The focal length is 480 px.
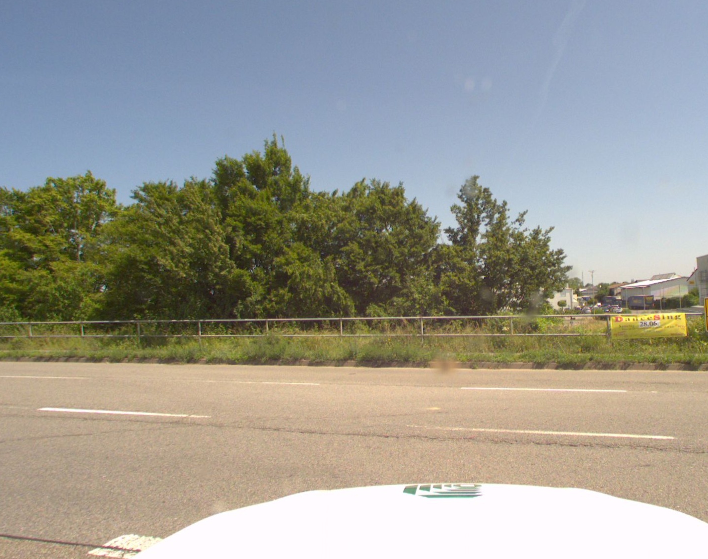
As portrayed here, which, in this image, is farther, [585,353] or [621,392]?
[585,353]

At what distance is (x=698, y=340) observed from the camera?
10700 millimetres

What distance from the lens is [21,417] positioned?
26.5 feet

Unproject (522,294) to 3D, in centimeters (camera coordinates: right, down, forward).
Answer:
(714, 60, 1923)

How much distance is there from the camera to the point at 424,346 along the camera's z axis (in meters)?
15.9

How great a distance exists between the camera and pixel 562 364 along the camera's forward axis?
11448mm

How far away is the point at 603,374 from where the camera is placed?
32.8ft

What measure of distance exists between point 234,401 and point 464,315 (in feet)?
39.3

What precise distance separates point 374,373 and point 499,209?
12.0 metres

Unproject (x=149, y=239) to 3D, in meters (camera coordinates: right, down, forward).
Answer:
(-8.75, -1.71, 23.41)

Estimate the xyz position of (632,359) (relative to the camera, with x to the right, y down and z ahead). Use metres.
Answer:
(6.91, 1.96, 10.86)

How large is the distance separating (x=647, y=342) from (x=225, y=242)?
15.6 m

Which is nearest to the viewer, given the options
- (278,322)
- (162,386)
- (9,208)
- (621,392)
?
(621,392)

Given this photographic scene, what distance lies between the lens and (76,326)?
24.1 m

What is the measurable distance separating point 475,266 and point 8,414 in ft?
46.2

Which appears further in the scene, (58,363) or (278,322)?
(278,322)

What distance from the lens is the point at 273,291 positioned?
20.8m

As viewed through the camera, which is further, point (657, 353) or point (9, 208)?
point (9, 208)

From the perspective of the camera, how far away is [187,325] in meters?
21.5

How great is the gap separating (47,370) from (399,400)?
11993mm

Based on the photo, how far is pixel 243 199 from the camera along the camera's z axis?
21.7m

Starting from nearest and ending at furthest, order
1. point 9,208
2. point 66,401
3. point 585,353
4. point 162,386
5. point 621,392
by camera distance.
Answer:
point 621,392, point 66,401, point 162,386, point 585,353, point 9,208

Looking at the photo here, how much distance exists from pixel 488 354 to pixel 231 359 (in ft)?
25.9
